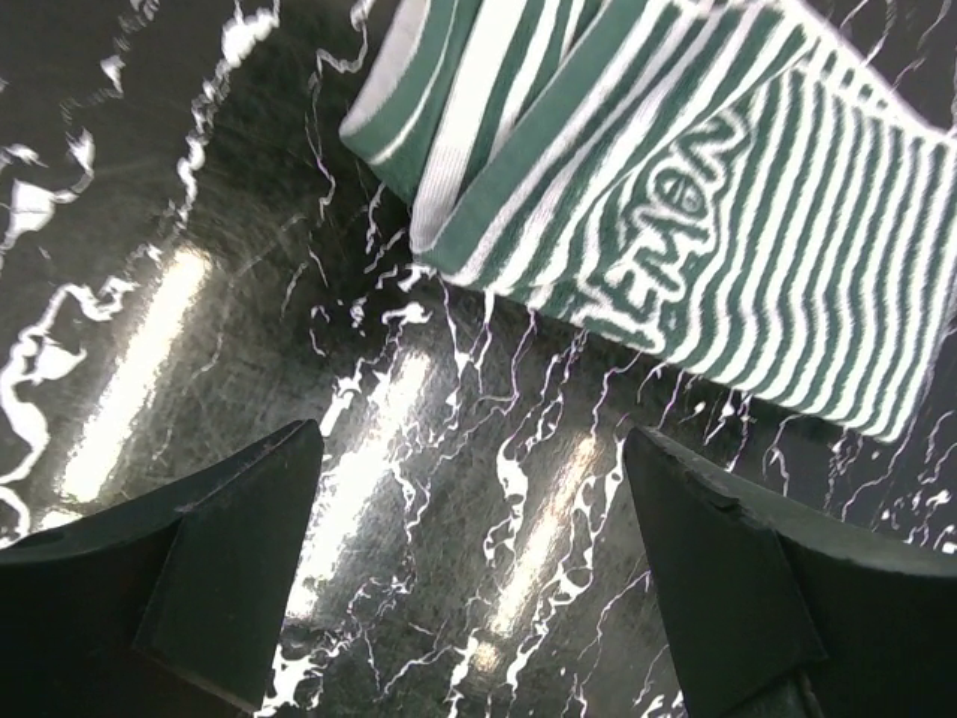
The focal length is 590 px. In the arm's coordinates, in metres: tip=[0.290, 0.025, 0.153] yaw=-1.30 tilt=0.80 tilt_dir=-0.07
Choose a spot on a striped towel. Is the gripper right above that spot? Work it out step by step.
Striped towel: pixel (690, 178)
Where the gripper would land: (382, 370)
Error right in the image ~ 0.152 m
Error up in the image ~ 0.097 m
Image right, in the arm's axes = (cos(yaw), sin(yaw)) = (cos(-1.30), sin(-1.30)) = (0.267, -0.964)
Image up, in the arm's axes = (-sin(yaw), cos(yaw)) = (0.964, 0.267)
Move = error right * image right + error up * image up = 0.152 * (0.267, -0.964) + 0.097 * (0.964, 0.267) = (0.134, -0.121) m
Goal = tip + move = (0.290, 0.025) + (0.134, -0.121) = (0.424, -0.096) m
Distance to move = sqrt(0.134**2 + (-0.121)**2) = 0.181 m
Lined up (within 0.02 m)? 0.181 >= 0.02, so no
